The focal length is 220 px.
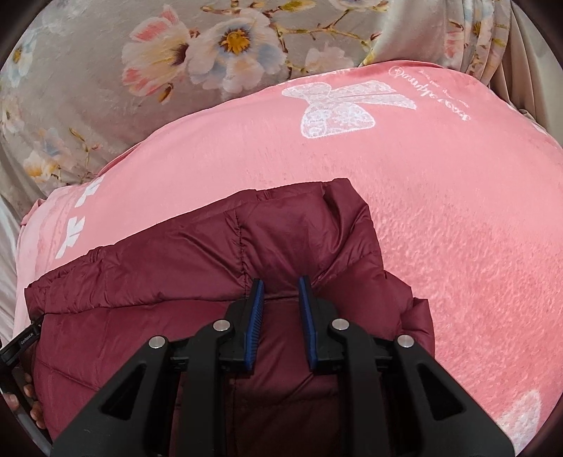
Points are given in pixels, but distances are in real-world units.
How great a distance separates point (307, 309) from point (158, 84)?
520 millimetres

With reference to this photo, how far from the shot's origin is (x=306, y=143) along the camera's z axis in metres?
0.25

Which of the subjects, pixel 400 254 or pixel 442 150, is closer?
pixel 400 254

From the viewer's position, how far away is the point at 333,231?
12.8cm

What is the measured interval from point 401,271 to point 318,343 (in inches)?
3.39

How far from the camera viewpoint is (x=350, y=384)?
4.8cm

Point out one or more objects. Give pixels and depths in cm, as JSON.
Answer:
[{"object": "pink blanket", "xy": [440, 211], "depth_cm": 14.3}]

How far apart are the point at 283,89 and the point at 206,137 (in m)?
0.23

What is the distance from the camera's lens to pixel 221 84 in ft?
1.35

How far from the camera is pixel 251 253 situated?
13.4 centimetres

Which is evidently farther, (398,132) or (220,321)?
(398,132)

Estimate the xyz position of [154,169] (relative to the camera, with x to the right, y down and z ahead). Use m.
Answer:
(-0.222, -0.103, 0.323)

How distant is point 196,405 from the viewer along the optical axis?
0.04 metres

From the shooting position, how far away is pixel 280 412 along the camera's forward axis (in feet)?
0.26

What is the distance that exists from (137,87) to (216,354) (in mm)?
532

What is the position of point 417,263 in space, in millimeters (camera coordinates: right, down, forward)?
(92, 23, 124)

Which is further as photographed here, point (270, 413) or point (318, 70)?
point (318, 70)

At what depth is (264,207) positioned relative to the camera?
14.1cm
